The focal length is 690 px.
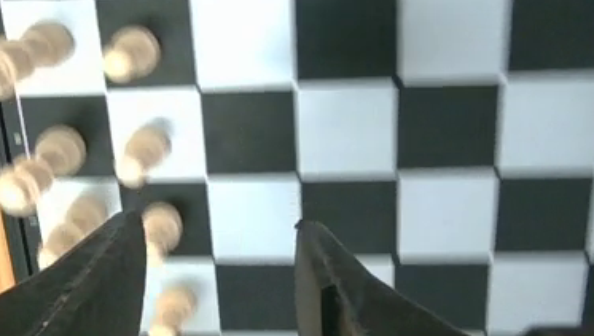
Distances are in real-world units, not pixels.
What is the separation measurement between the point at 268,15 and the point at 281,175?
0.061m

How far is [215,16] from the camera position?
0.240 meters

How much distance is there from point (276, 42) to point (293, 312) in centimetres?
11.2

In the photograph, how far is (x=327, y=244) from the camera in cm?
12.3

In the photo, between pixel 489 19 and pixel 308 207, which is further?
pixel 308 207

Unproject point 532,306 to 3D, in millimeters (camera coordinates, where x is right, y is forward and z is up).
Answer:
(92, 277, -54)

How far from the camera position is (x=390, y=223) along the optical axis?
0.266 metres

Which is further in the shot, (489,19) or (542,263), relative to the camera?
(542,263)

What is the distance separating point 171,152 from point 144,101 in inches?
0.87

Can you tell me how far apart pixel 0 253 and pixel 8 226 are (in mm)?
38

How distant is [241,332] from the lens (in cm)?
28.8

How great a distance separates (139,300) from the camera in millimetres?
140

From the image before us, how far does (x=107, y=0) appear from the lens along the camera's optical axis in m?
0.239

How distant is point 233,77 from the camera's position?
247 mm

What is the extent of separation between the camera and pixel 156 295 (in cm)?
28.3

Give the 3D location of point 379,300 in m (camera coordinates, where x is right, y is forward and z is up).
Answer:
(0.011, 0.097, -0.018)

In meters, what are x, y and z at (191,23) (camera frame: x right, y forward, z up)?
(-0.038, 0.241, 0.052)

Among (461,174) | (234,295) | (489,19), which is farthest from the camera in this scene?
(234,295)

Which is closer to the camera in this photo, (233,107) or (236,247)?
(233,107)

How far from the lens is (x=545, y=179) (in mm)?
257

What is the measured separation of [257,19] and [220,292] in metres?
0.112

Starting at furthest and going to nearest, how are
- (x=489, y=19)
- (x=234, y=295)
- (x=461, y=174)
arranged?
(x=234, y=295)
(x=461, y=174)
(x=489, y=19)

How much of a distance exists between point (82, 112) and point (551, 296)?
19.5 centimetres
